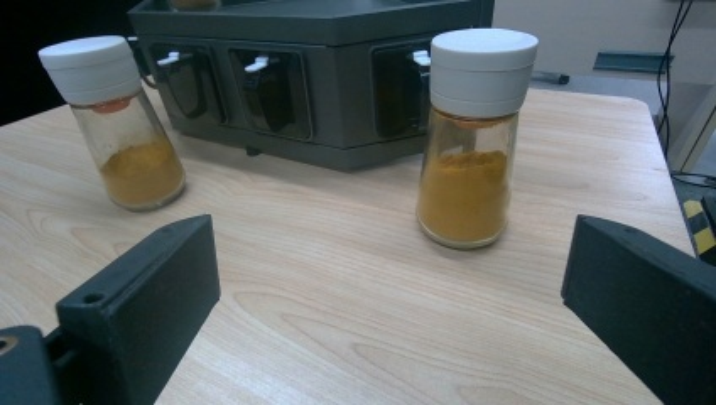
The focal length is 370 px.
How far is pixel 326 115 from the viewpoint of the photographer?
32.9cm

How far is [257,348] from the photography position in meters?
0.218

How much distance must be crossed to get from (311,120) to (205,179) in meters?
0.139

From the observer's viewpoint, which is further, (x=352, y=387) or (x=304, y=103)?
(x=304, y=103)

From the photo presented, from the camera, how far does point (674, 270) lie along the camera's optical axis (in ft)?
0.218

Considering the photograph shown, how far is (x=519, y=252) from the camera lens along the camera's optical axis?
0.266m

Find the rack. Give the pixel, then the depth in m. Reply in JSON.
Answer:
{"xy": [296, 58], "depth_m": 0.316}

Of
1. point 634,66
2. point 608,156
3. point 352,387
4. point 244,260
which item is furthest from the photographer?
point 634,66

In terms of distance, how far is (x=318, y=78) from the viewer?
0.313m

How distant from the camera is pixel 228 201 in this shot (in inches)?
13.93

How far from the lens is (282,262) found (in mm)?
277

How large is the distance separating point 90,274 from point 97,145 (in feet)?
0.357

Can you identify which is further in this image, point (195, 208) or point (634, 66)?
point (634, 66)

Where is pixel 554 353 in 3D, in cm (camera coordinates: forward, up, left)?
(20.1, -8.3, -10.8)

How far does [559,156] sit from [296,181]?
0.900ft

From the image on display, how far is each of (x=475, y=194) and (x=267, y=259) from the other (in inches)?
6.29

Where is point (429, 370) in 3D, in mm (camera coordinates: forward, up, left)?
(198, -91, -39)

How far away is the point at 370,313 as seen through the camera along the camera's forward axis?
0.760ft
